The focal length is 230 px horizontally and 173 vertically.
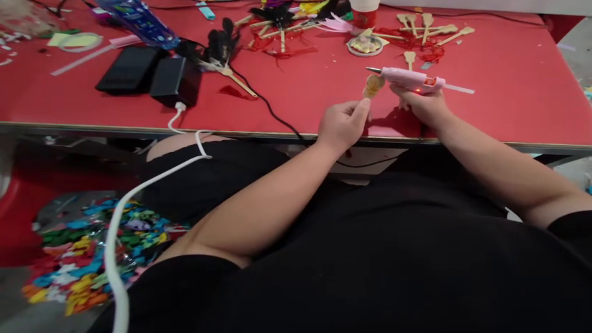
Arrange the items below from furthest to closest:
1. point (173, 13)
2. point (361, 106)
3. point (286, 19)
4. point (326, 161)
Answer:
point (173, 13), point (286, 19), point (326, 161), point (361, 106)

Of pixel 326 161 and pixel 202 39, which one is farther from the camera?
pixel 202 39

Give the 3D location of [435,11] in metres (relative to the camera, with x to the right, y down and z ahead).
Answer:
(0.376, -0.586, 0.505)

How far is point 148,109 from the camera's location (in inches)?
22.84

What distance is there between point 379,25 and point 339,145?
0.502 m

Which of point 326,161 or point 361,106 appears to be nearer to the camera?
point 361,106

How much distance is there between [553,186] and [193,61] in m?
0.769

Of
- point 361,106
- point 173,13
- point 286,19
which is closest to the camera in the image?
point 361,106

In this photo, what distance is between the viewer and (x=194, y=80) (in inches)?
21.96

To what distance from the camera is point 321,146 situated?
0.370m

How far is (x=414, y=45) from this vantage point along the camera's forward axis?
0.469 metres

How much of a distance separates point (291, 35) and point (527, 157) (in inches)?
25.43

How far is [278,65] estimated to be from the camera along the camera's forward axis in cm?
54.4

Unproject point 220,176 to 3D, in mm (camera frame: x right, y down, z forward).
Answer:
(-108, 17, 420)

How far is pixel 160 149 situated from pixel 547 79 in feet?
2.631

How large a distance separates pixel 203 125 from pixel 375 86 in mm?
357

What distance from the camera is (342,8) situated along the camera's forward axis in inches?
21.21

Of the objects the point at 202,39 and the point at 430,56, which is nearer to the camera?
the point at 430,56

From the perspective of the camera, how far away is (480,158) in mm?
298

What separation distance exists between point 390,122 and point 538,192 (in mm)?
283

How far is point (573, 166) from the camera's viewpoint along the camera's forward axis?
2.778 ft

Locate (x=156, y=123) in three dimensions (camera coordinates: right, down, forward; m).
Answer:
(-0.264, -0.120, 0.570)

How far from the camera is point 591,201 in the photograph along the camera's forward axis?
21.3 cm
